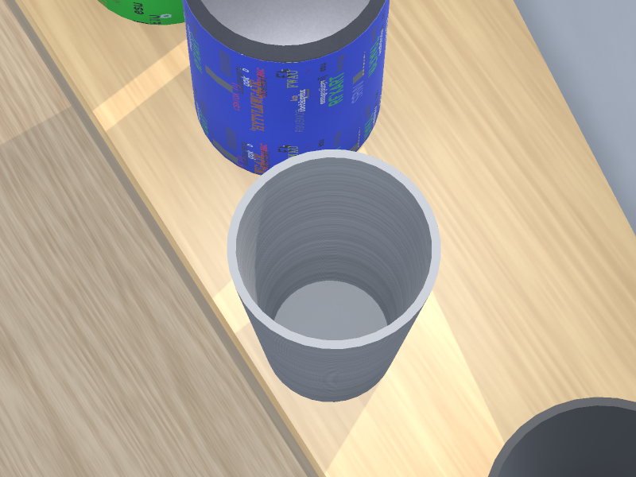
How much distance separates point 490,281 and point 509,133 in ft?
0.208

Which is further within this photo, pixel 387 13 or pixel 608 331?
pixel 608 331

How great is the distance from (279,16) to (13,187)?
1.155 metres

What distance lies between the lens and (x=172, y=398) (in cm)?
172.2

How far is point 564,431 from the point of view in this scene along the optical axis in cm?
66.8

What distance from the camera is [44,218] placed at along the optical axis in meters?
1.783

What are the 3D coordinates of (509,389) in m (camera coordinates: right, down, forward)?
(0.072, 0.057, 0.737)

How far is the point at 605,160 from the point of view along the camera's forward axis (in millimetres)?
761

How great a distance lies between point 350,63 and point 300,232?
0.066 metres

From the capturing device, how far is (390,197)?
26.63 inches

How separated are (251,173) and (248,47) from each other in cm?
10.8

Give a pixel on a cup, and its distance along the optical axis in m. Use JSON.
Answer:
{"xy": [332, 268], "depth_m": 0.739}

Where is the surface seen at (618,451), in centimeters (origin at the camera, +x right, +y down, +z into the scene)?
(10.5, 7.4, 68.2)

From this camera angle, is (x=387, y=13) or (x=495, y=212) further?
(x=495, y=212)

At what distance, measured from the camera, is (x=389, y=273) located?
0.718 metres

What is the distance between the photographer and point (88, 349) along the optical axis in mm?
1738

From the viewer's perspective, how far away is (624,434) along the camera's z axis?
2.200ft

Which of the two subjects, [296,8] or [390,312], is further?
[390,312]
